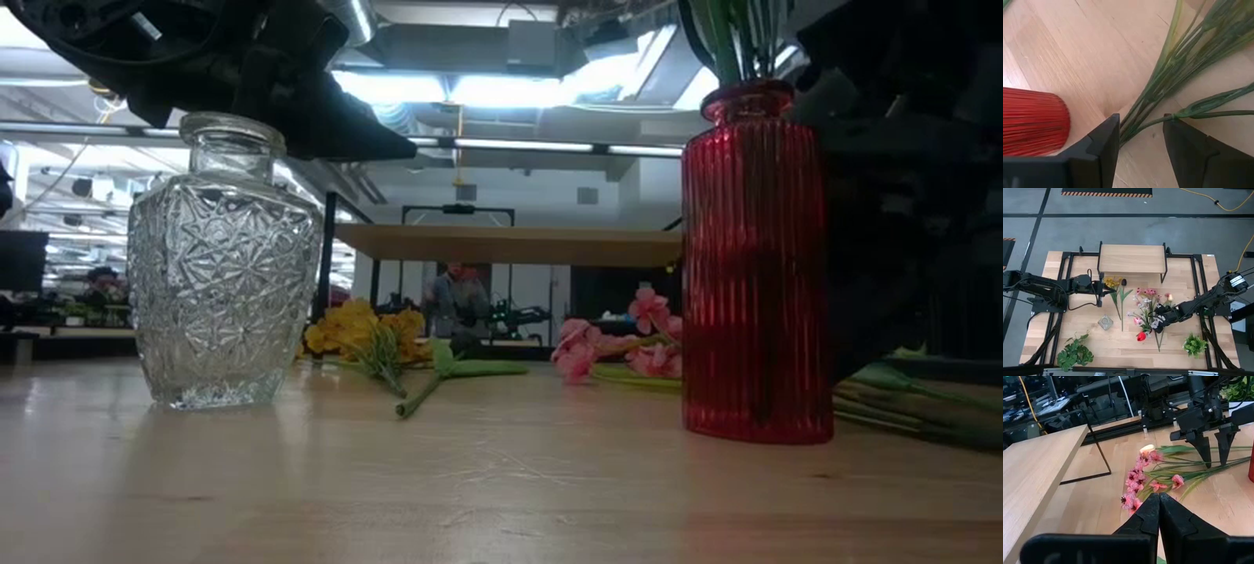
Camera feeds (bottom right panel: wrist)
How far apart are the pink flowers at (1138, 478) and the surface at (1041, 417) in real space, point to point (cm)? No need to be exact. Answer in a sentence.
The Euclidean distance from the pink flowers at (1138, 478) to the surface at (1041, 417) measures 163 centimeters.

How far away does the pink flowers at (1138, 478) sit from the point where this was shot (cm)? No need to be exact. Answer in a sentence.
The z-distance from the camera to the pink flowers at (1138, 478) is 36 centimeters.

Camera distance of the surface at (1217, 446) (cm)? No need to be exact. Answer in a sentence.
The surface at (1217, 446) lies at roughly 42 centimeters from the camera.

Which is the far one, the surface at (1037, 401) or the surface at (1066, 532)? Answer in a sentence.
As for the surface at (1037, 401) and the surface at (1066, 532), the farther away is the surface at (1037, 401).

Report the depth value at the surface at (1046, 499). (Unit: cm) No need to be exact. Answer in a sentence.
Relative to the camera, the surface at (1046, 499) sits at a depth of 21 centimeters.

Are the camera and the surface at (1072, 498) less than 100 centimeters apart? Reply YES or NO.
YES.

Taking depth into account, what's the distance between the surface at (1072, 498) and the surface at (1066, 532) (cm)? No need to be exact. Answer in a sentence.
The actual distance between the surface at (1072, 498) and the surface at (1066, 532) is close to 10 centimeters.

